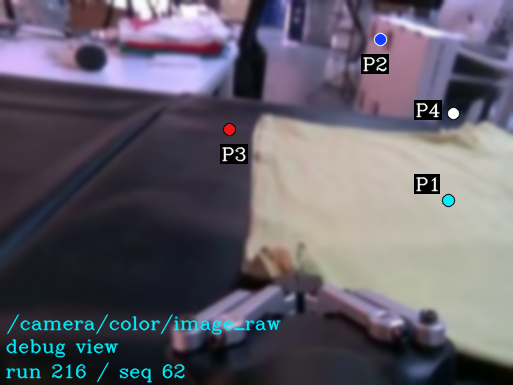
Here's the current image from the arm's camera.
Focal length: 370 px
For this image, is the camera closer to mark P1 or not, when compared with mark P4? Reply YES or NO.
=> YES.
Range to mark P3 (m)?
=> About 0.582 meters.
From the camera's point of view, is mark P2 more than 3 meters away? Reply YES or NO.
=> NO.
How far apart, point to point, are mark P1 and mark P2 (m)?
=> About 1.383 meters.
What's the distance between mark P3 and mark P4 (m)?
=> About 3.435 meters.
